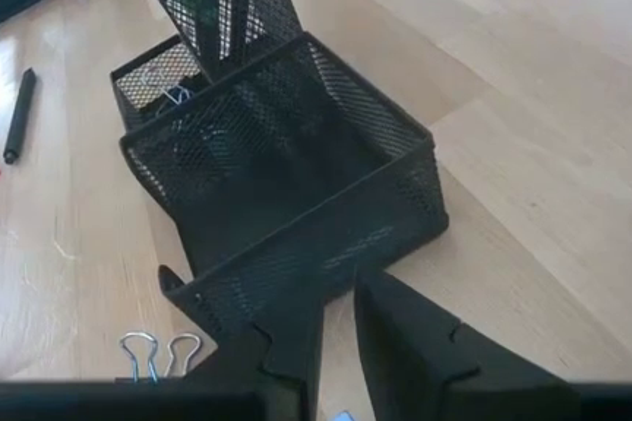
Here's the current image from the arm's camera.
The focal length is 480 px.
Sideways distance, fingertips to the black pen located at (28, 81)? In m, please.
left by 0.260 m
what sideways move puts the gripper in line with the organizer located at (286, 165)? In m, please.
left by 0.017 m
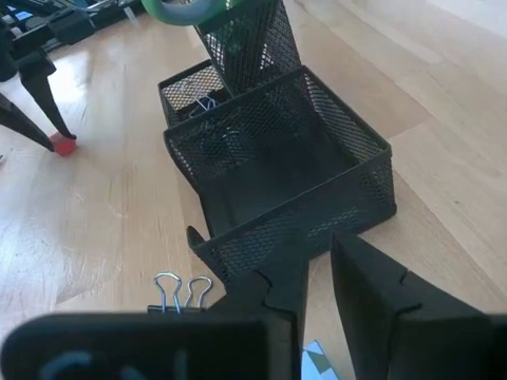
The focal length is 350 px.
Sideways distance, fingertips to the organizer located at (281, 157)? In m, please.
left by 0.017 m
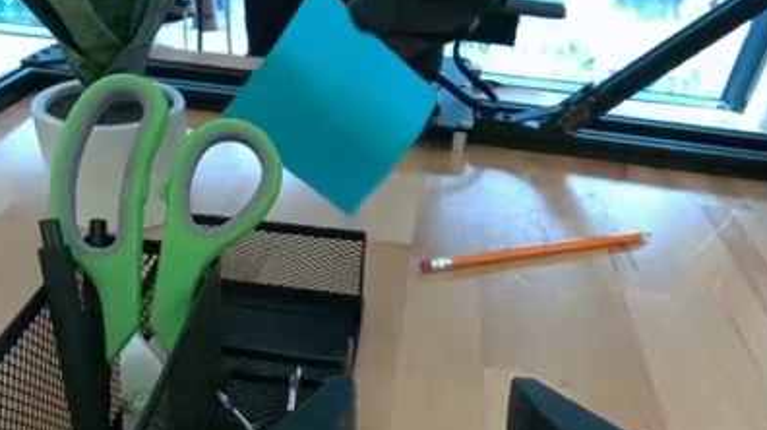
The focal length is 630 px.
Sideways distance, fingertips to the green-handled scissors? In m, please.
left by 0.073 m
